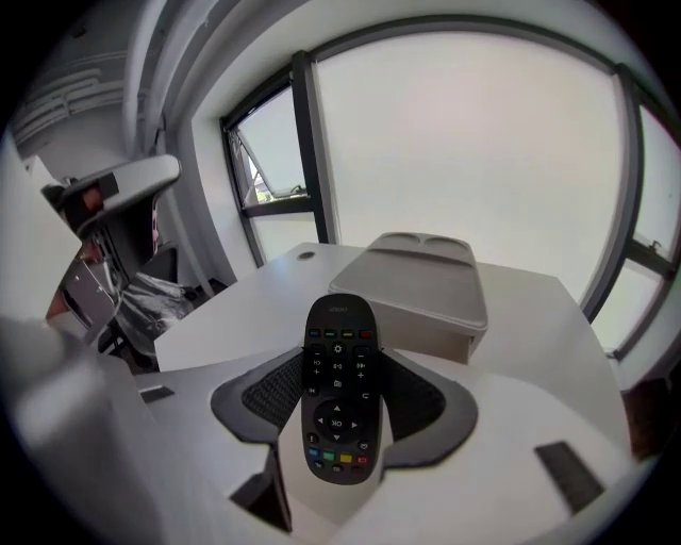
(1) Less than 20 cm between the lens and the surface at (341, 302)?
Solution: yep
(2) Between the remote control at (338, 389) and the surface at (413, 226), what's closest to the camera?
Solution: the remote control at (338, 389)
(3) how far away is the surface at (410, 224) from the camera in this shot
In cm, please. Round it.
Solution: about 74 cm
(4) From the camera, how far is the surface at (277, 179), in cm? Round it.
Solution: about 121 cm
